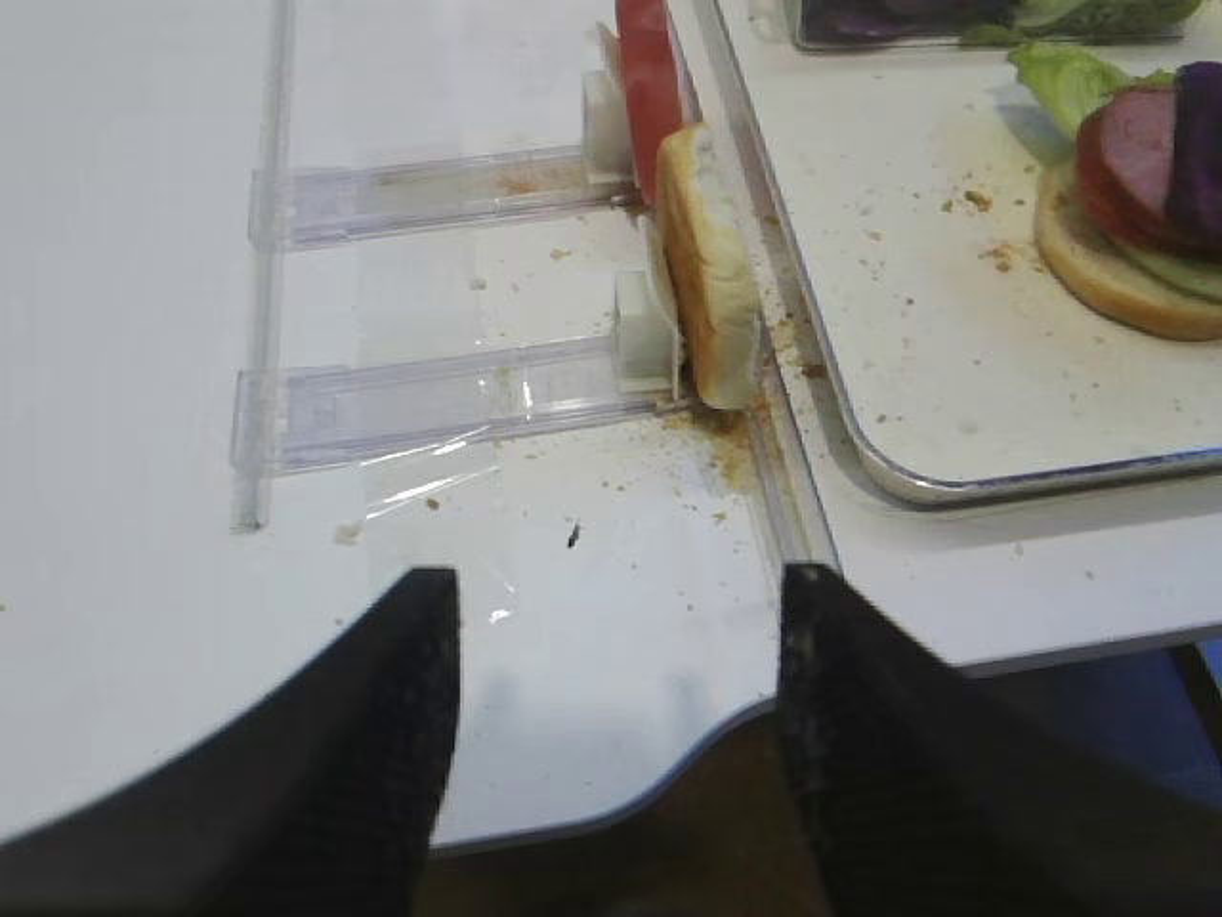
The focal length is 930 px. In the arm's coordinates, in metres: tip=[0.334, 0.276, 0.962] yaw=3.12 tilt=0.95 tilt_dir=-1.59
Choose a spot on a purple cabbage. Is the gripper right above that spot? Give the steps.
Purple cabbage: at (1194, 199)
Going straight down, the gripper lands at: (618, 844)
Error right in the image ≈ 0.188 m
Error up in the image ≈ 0.180 m
Image right, in the arm's axes = (cos(yaw), sin(yaw)) = (cos(3.12), sin(3.12)) = (-1.000, 0.022)
Image up, in the arm's axes = (-sin(yaw), cos(yaw)) = (-0.022, -1.000)
Move = error right × image right + error up × image up = 0.188 × (-1.000, 0.022) + 0.180 × (-0.022, -1.000) = (-0.192, -0.176) m
Goal = tip + move = (0.334, 0.276) + (-0.192, -0.176) = (0.142, 0.100) m
Length of the move = √((-0.192)² + (-0.176)²) = 0.260 m
Lined up (within 0.02 m)? 0.260 ≥ 0.02, so no
